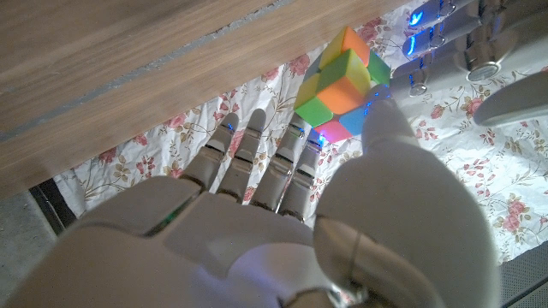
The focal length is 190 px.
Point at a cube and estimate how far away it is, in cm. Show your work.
Position in the image: (343, 85)
Endpoints: (329, 64), (359, 105)
Size in the image = √((359 − 329)² + (105 − 64)²) = 51 px
Physical size ≈ 3.2 cm
Depth = focal length × physical size / size in the image = 190 × 3.2 / 51 = 11.9 cm
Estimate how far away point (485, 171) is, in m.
0.555
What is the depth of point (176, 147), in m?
0.528
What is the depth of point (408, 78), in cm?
14.2
